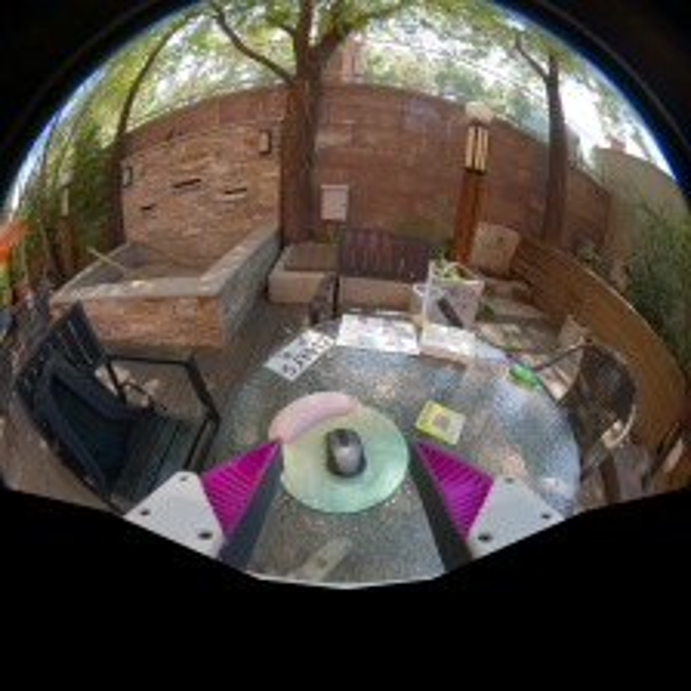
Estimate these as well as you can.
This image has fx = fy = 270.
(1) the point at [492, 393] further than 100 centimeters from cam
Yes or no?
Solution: No.
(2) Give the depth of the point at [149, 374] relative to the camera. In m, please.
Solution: 1.505 meters.
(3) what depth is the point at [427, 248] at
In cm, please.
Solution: 128.3 centimeters.
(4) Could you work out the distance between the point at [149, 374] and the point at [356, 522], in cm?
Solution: 181.5 centimeters.
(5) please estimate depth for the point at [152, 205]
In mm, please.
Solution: 2639 millimeters.
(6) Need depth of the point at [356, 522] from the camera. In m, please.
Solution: 0.332 meters.
